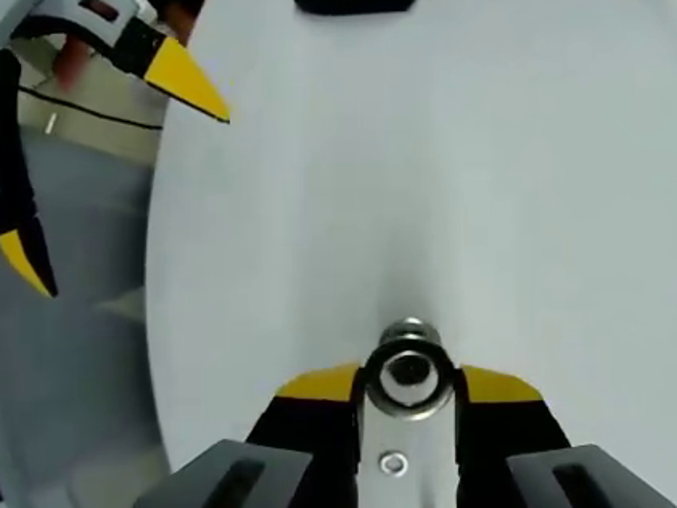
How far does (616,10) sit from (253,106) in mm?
375

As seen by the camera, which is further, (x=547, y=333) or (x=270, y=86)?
(x=270, y=86)

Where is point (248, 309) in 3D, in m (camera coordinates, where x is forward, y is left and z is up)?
(0.224, 0.062, -0.038)

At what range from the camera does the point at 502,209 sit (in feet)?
0.650

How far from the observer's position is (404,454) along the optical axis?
191mm

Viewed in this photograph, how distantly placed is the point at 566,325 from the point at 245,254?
0.718 feet

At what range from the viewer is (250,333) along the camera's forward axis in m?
0.222

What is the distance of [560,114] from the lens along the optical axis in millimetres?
196

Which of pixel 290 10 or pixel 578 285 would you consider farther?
pixel 290 10

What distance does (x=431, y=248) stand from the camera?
0.671ft

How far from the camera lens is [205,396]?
8.83 inches

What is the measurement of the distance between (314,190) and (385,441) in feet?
0.562

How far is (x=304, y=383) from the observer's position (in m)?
0.095

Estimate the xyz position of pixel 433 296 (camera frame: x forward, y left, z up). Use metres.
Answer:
(0.201, -0.057, -0.027)

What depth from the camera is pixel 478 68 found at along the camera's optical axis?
0.700 ft

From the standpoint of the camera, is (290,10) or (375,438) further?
(290,10)

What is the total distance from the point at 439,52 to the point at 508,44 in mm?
61
